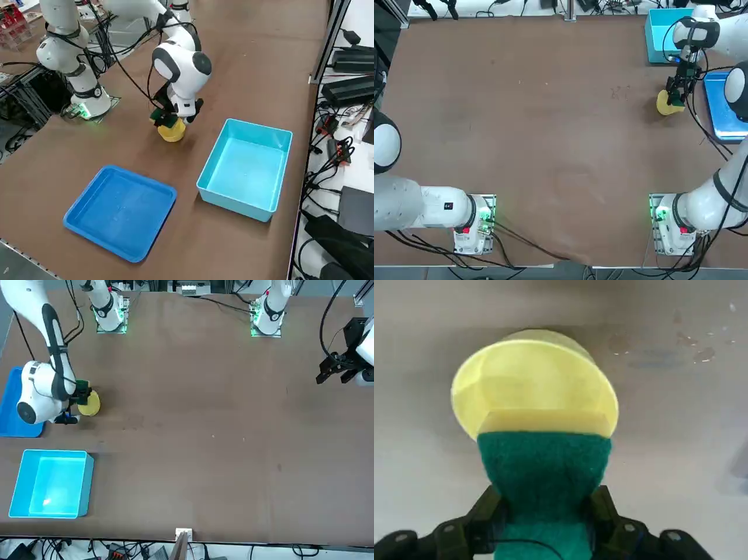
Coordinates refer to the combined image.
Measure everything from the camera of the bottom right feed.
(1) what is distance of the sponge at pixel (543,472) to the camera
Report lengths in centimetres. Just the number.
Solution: 11.0
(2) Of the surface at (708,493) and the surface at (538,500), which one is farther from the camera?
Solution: surface at (708,493)
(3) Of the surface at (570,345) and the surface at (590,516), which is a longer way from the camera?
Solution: surface at (570,345)
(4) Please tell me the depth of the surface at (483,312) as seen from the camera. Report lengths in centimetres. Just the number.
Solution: 15.6
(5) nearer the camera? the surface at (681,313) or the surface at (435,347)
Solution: surface at (681,313)
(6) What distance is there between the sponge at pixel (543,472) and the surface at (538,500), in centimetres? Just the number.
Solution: 1.8
